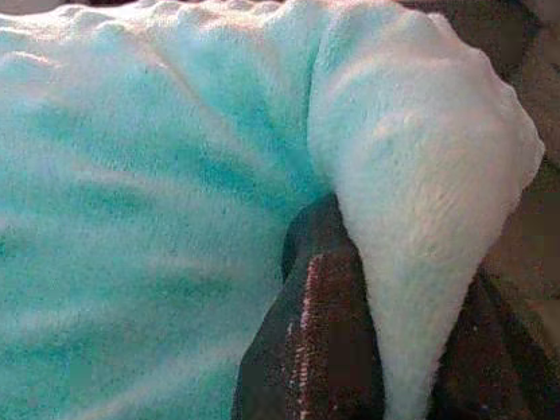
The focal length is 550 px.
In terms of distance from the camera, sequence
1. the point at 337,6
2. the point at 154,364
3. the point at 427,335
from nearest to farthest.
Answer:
1. the point at 427,335
2. the point at 154,364
3. the point at 337,6

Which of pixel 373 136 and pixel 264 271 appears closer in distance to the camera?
pixel 373 136

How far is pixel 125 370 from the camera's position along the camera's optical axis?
3.50 inches

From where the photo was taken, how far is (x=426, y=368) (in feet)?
0.20

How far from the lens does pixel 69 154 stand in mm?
105

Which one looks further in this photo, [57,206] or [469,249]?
[57,206]

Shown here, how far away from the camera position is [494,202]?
2.57 inches

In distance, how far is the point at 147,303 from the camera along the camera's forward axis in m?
0.10

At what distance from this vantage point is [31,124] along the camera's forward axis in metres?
0.11

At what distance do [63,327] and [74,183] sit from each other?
0.086 ft

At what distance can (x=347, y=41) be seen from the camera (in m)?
0.10

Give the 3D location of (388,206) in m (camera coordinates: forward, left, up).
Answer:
(0.066, -0.013, 0.000)

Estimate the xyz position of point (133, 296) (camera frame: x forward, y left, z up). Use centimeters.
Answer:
(9.5, 2.4, -1.4)

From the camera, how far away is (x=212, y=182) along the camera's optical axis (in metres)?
0.11

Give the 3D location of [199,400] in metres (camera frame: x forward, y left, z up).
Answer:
(0.088, 0.012, -0.029)

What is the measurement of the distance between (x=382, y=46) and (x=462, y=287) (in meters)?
0.05

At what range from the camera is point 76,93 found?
0.11 meters

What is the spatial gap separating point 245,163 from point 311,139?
1.6cm

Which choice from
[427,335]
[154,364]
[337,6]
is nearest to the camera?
[427,335]

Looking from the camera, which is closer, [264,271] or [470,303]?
[470,303]

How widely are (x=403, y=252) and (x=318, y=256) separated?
1.1 cm

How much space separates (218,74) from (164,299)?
0.05m

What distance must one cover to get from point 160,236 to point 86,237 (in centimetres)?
1.2
